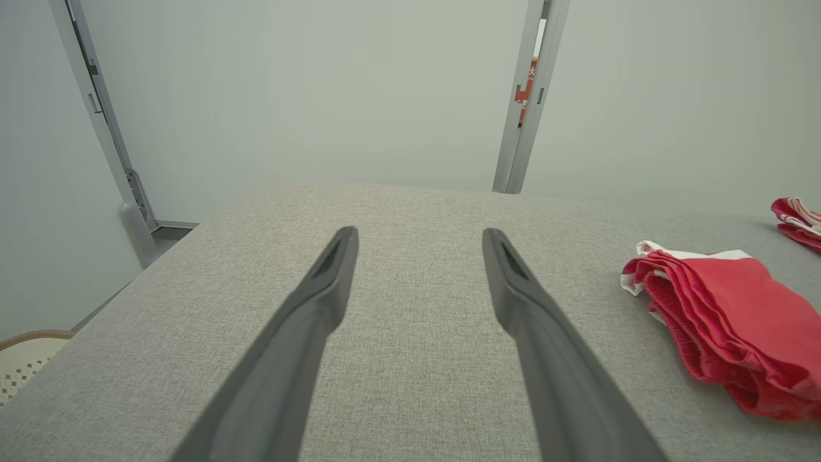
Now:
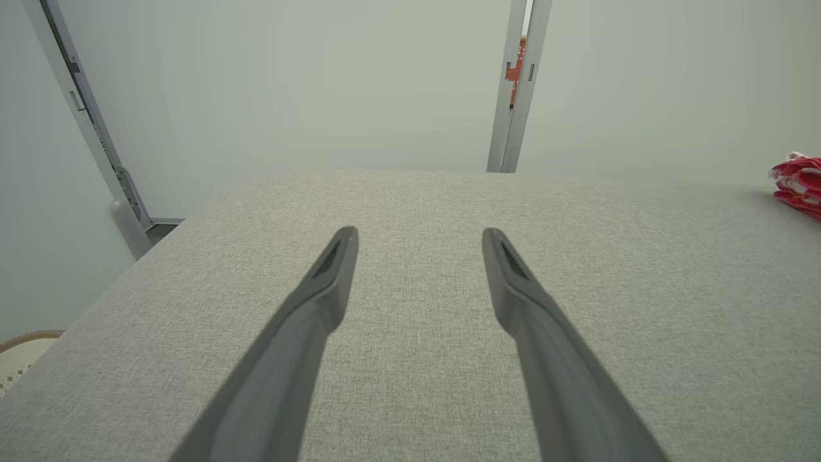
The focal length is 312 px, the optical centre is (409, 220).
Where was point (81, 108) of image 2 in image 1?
[97, 110]
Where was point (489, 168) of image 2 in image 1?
[494, 187]
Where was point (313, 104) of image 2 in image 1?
[325, 117]
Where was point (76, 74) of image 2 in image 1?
[94, 76]
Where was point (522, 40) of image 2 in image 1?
[533, 61]
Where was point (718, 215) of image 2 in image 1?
[722, 247]
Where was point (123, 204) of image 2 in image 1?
[132, 206]
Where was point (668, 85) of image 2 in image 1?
[673, 114]
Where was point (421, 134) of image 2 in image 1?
[429, 151]
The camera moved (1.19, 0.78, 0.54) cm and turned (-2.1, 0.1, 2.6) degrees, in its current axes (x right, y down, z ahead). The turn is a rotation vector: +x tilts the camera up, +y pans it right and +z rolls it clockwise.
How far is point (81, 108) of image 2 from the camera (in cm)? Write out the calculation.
Match in image 1: (97, 110)
Lens distortion: too large to triangulate
Estimated depth ≈ 54.1 cm
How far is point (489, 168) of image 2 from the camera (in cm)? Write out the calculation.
Match in image 1: (494, 187)
Lens distortion: small
Corrected for the turn = (494, 187) rotated by (2.1, -0.1, -2.6) degrees = (492, 172)
Parallax in y = 172 - 168 = 4 px, too small to triangulate
Estimated depth ≈ 79.8 cm
